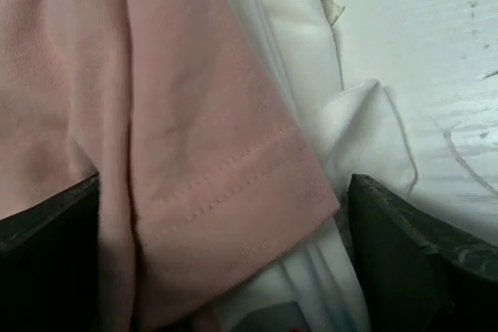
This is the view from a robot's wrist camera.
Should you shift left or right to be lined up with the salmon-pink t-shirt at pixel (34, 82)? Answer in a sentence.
Aligning the TCP with the salmon-pink t-shirt at pixel (34, 82) requires a shift to the left.

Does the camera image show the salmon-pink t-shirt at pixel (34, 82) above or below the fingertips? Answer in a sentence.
In the camera image, the salmon-pink t-shirt at pixel (34, 82) is above the fingertips.

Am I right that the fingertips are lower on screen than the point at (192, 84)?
Yes.

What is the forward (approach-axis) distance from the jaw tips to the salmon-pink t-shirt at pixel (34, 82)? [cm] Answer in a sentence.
Measured along the approach axis, the fingertips are short of the salmon-pink t-shirt at pixel (34, 82) by 2.4 cm.

